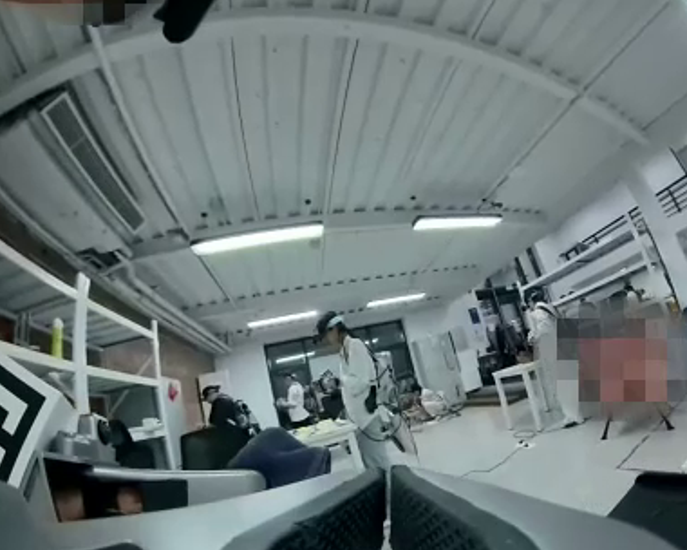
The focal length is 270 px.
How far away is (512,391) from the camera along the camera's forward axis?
3916 millimetres

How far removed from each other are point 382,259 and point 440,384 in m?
2.712

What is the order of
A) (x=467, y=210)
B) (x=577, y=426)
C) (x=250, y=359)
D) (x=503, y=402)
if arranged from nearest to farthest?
(x=577, y=426) → (x=503, y=402) → (x=467, y=210) → (x=250, y=359)

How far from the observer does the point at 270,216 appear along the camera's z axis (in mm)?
3085

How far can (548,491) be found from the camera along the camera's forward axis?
1.097m

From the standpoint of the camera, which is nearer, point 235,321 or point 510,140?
point 510,140

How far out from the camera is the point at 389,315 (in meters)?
5.118

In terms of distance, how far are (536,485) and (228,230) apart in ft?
12.217

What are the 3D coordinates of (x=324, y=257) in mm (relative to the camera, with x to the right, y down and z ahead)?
(-276, -252, 4033)

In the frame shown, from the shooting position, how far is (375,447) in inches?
65.43

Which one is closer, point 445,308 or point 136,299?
point 136,299

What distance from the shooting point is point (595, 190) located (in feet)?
9.233

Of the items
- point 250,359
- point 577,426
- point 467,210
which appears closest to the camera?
point 577,426

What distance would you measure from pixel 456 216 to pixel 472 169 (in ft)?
1.828

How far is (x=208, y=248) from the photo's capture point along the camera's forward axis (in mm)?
2695

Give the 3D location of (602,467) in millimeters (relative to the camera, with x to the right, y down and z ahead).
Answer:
(1730, 1220, 1015)

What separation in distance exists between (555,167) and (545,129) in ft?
2.554

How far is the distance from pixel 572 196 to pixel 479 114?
2.344 meters

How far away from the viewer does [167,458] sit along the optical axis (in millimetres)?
1990

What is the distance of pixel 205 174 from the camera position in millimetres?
2360

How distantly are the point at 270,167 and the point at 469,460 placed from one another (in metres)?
3.438

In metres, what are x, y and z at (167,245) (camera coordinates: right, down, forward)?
(-1.988, -0.397, 2.949)
